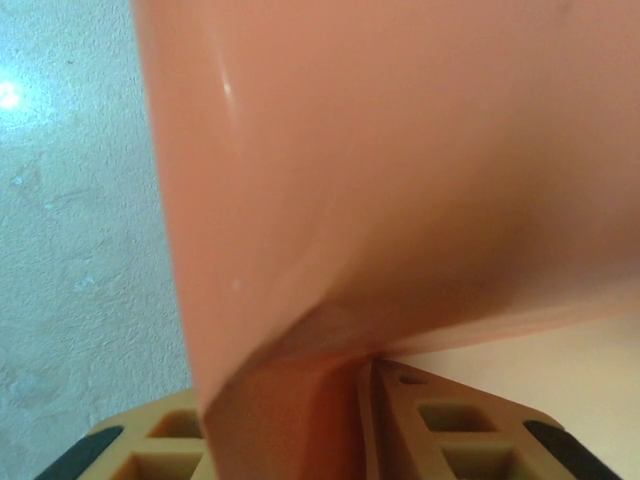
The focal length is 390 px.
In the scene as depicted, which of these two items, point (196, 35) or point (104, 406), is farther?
point (196, 35)

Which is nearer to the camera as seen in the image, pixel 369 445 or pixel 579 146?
pixel 369 445

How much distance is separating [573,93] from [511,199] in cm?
3.8

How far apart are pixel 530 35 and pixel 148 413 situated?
0.142 meters

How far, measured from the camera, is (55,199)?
4.20 inches

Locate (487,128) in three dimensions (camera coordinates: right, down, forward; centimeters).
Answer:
(5.0, -3.2, 11.2)

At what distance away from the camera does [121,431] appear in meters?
0.063

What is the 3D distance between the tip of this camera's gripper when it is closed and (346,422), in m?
0.013

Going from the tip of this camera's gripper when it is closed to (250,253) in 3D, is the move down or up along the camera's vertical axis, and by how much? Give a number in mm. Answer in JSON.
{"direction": "up", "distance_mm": 30}

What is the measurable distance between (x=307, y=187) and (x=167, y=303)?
4.9cm

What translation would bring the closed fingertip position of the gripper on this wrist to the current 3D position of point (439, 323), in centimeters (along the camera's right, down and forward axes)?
(3.2, -1.2, 0.9)

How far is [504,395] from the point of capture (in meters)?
0.098

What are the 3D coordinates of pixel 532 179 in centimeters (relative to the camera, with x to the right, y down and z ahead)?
(6.2, -1.6, 11.0)

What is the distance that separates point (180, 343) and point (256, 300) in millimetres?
22

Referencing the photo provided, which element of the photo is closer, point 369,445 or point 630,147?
point 369,445

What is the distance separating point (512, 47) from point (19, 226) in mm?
151

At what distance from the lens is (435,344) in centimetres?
10.1

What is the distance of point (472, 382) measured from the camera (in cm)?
9.9

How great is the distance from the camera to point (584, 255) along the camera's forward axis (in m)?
0.106

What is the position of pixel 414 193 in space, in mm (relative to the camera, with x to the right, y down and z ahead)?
(28, -12, 110)

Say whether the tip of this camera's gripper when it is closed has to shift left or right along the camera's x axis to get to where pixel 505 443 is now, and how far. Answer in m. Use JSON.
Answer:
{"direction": "right", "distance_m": 0.028}

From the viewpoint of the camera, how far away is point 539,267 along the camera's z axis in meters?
0.106

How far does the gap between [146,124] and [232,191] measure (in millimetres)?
31

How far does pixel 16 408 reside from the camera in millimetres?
97

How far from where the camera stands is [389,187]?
0.362ft
